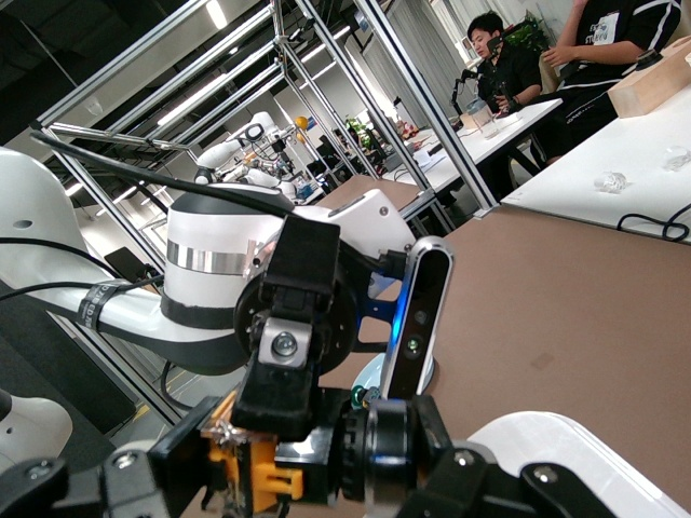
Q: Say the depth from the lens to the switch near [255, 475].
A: 122mm.
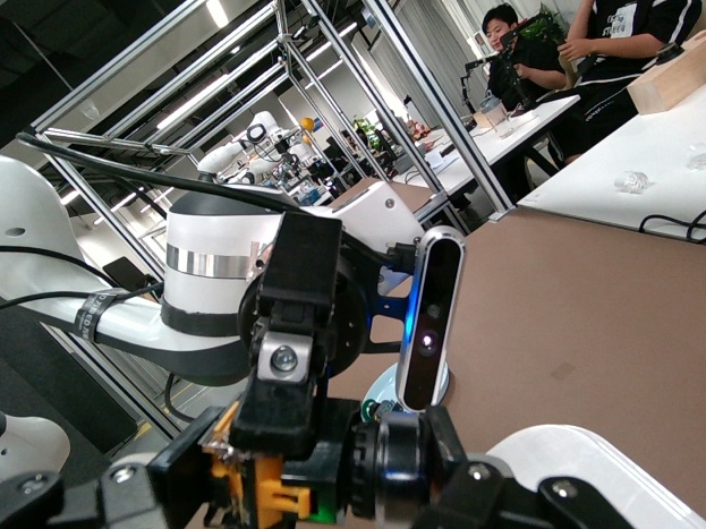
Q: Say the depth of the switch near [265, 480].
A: 123mm.
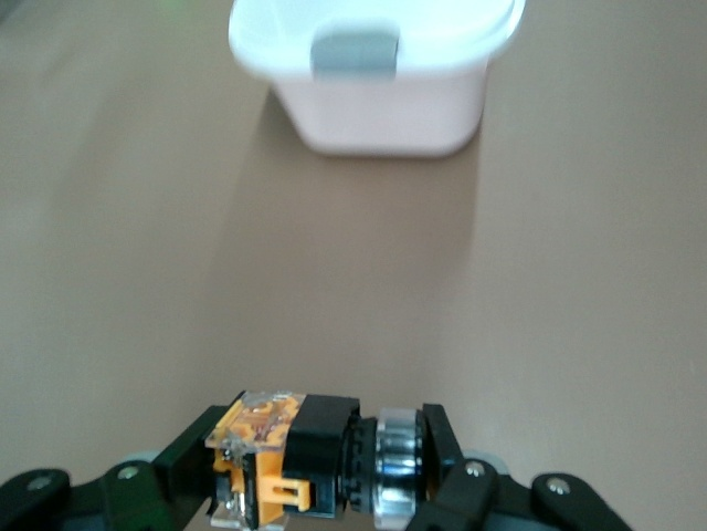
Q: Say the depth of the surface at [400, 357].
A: 363mm.
